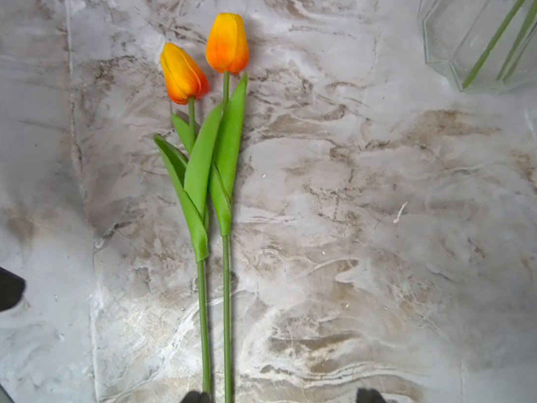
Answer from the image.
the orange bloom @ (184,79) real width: 0.03 meters
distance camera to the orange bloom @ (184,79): 0.26 meters
